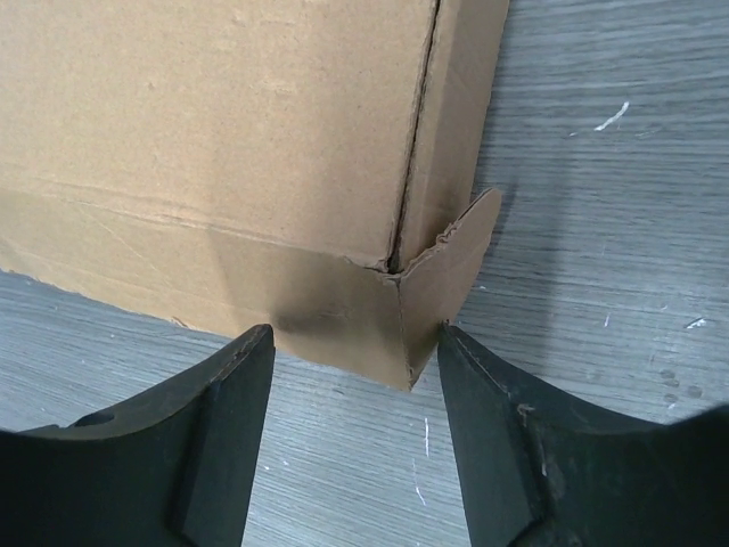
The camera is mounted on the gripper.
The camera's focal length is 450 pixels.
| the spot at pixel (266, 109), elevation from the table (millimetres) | 67 |
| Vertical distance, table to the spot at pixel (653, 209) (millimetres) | 0 |
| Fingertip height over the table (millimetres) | 38 |
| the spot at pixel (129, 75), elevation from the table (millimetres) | 67 |
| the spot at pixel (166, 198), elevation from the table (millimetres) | 71 |
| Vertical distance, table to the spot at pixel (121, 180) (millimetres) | 71 |
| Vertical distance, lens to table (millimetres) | 172 |
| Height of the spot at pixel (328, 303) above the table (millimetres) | 61 |
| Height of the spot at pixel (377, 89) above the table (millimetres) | 68 |
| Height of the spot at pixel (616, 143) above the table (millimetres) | 0 |
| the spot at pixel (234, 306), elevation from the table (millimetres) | 53 |
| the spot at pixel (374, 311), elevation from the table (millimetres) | 62 |
